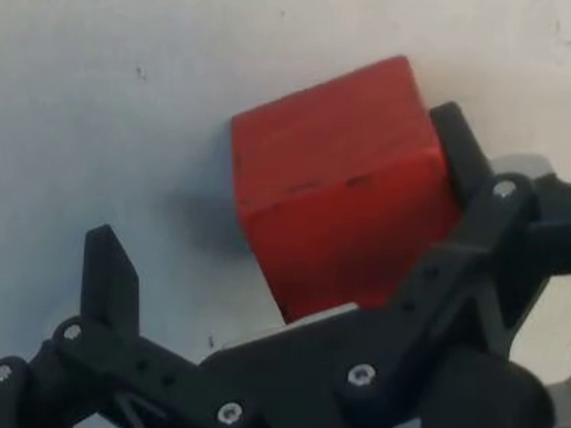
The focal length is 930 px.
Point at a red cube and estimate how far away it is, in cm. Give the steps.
Location: (342, 184)
Edges: (242, 233), (444, 157)
Size in pixels = √((444 - 242)² + (233 - 157)²) = 216 px
Real size ≈ 4.8 cm
Distance from the camera = focal length · real size / size in pixels = 930 · 4.8 / 216 = 20.7 cm
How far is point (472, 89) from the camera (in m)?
0.250
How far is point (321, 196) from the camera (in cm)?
21.2
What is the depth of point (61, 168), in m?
0.270
